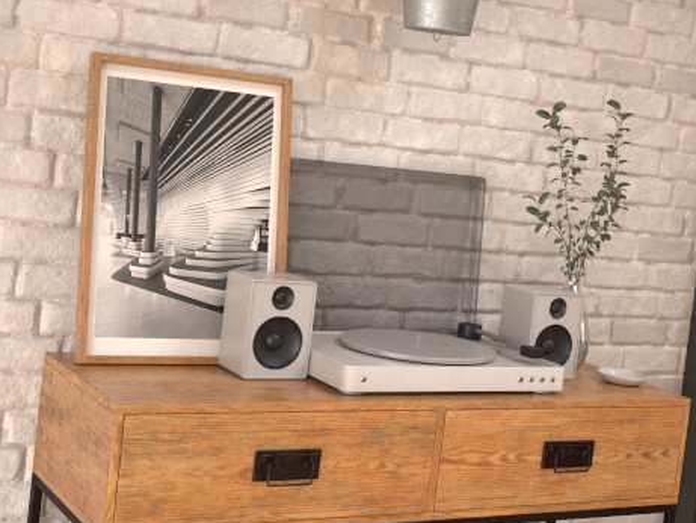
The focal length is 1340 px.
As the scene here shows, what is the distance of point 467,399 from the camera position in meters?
2.58

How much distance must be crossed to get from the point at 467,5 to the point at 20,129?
35.4 inches

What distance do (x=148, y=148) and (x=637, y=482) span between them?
48.0 inches

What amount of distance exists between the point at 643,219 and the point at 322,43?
99 cm

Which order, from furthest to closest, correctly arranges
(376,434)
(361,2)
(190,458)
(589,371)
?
(589,371), (361,2), (376,434), (190,458)

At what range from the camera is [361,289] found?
2.91 meters

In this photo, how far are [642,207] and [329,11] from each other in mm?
986

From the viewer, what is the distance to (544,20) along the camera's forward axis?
3.07 m

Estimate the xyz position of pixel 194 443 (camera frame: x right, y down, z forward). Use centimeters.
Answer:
(-26, 31, 232)

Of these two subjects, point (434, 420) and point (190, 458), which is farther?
point (434, 420)

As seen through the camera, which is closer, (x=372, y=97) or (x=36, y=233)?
(x=36, y=233)

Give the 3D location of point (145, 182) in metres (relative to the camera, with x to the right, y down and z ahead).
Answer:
(-0.39, -0.15, 2.61)

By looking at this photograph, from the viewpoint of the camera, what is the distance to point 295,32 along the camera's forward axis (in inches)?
110

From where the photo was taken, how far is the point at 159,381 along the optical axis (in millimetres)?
2456

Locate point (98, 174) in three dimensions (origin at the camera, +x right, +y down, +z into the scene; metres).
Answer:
(-0.46, -0.16, 2.57)

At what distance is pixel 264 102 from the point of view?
2734mm

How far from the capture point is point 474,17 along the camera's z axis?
2.98 m

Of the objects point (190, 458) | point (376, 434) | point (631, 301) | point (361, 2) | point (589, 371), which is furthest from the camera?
point (631, 301)

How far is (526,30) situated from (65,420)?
1.35m

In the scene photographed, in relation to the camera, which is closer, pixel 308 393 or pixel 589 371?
pixel 308 393

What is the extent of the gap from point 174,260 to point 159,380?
0.89 ft

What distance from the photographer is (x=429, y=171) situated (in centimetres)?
294

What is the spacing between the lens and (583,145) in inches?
125
